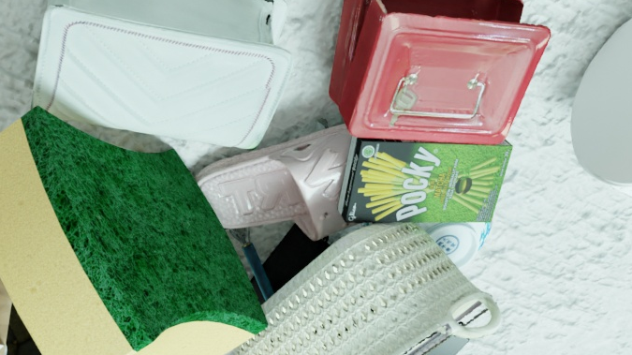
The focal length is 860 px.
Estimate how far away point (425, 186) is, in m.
0.769
